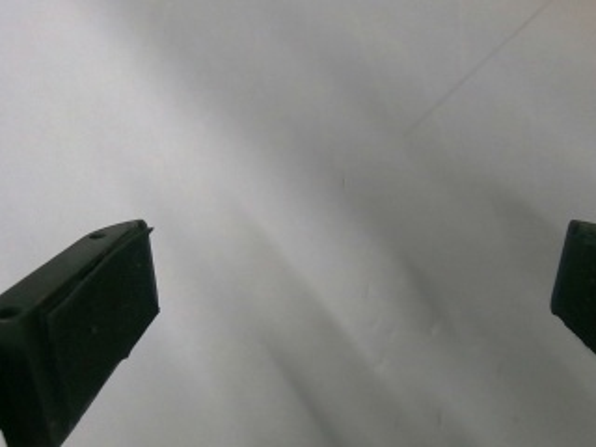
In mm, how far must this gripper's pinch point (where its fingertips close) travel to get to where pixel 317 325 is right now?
35

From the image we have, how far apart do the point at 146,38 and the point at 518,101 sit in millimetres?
157

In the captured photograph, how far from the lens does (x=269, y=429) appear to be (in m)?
0.126

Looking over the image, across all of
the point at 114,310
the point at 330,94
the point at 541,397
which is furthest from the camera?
the point at 330,94

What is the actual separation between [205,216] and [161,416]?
2.67 inches

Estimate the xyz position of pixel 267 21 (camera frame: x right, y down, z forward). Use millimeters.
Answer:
(-13, -87, 174)

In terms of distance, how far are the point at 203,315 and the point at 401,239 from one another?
72mm

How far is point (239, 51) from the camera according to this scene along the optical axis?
17.1 cm

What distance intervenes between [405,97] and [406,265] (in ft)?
0.214

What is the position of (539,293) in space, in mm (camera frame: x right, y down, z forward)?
(77, 22, 125)

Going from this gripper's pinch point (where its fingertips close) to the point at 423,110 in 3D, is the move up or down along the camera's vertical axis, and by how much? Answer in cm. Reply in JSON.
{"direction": "up", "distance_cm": 4.9}

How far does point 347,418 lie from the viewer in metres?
0.123

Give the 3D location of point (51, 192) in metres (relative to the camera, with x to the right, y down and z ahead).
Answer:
(-0.096, -0.012, 0.163)

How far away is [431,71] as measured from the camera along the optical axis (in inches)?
6.09

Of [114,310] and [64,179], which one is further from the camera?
[64,179]

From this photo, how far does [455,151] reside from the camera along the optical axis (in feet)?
0.470

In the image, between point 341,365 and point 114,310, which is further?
point 341,365

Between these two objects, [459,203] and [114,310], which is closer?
[114,310]

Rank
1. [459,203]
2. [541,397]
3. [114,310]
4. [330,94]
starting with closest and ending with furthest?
[114,310]
[541,397]
[459,203]
[330,94]

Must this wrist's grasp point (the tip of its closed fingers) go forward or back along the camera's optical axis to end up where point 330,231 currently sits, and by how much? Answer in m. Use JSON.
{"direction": "forward", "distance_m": 0.030}

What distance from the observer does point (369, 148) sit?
14.9 cm

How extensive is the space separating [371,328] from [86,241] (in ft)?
0.285

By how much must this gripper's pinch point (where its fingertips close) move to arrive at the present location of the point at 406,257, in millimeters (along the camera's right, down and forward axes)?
(22, 5, 23)

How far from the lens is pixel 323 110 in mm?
157

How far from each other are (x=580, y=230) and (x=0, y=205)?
195 millimetres

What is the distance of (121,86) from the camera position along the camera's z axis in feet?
0.572

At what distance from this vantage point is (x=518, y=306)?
12.4 cm
